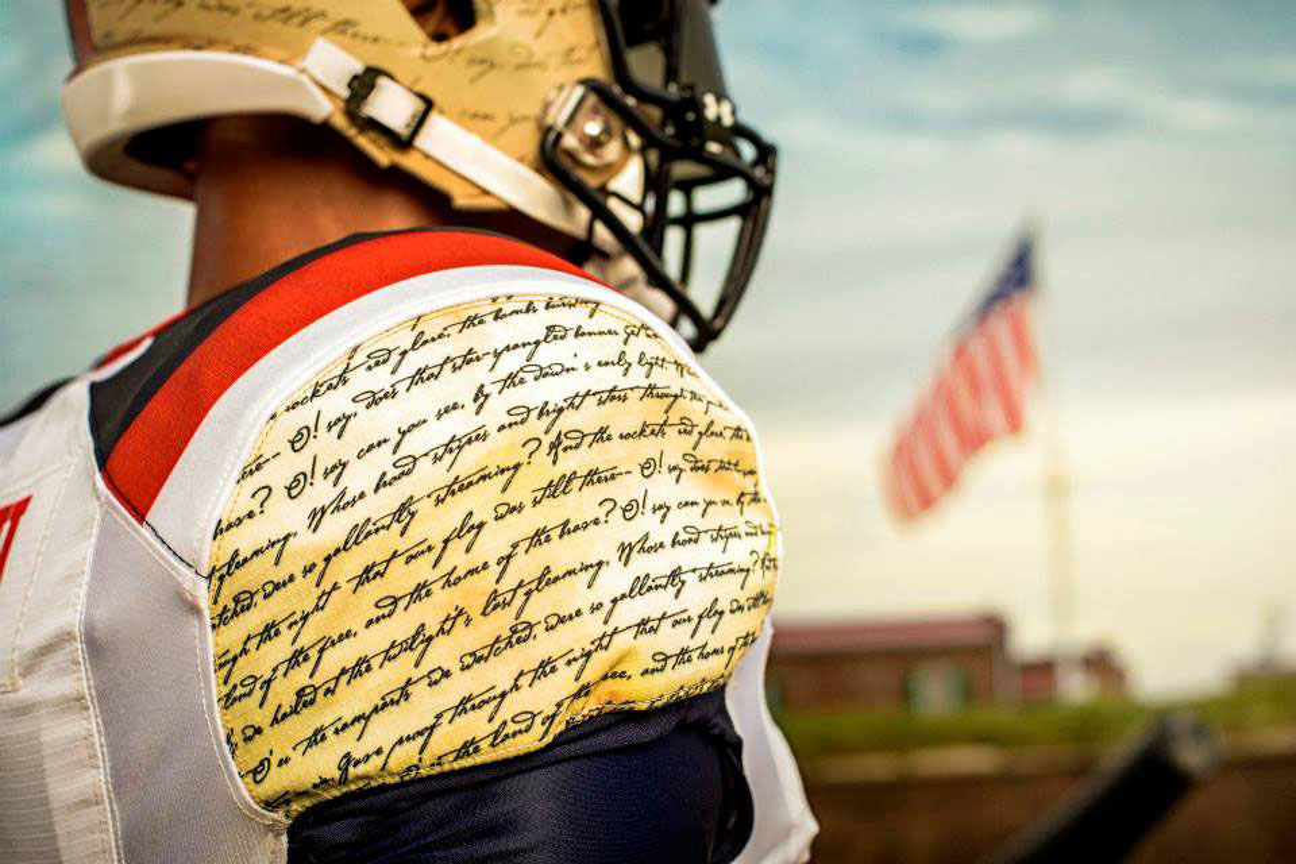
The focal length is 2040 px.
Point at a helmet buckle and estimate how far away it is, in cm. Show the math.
Pixel: (393, 107)
Edges: (347, 83), (421, 127)
Size in the image = √((421 - 347)² + (127 - 83)²) = 86 px
True size ≈ 4.2 cm
Depth = focal length · true size / size in the image = 2040 · 4.2 / 86 = 99.6 cm
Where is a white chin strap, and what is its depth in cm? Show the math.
Pixel: (493, 169)
Edges: (309, 53), (674, 304)
Size in the image = √((674 - 309)² + (304 - 53)²) = 443 px
True size ≈ 22.3 cm
Depth = focal length · true size / size in the image = 2040 · 22.3 / 443 = 102.7 cm
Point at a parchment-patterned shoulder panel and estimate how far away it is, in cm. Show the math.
Pixel: (481, 547)
Edges: (218, 681), (740, 421)
Size in the image = √((740 - 218)² + (681 - 421)²) = 583 px
True size ≈ 22.9 cm
Depth = focal length · true size / size in the image = 2040 · 22.9 / 583 = 80.1 cm
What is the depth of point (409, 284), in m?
0.842
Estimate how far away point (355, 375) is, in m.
0.809
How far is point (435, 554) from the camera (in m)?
0.792
